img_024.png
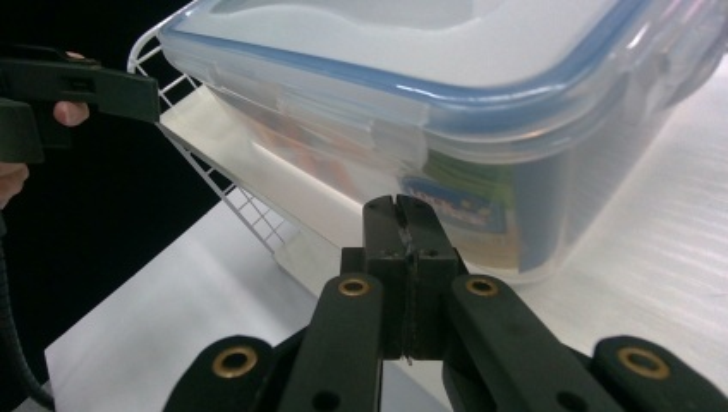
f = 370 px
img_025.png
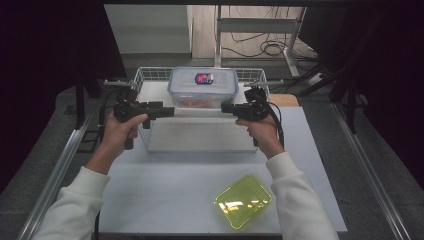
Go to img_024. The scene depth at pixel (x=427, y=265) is 2.9 in.
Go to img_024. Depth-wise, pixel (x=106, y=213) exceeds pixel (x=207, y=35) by 31.4 in.
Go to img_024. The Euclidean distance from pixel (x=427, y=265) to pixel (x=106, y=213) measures 42.8 in.
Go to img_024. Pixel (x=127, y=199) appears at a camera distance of 37.6 in.
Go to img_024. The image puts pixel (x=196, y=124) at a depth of 10.2 in.
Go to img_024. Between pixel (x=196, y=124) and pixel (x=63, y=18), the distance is 32.0 in.
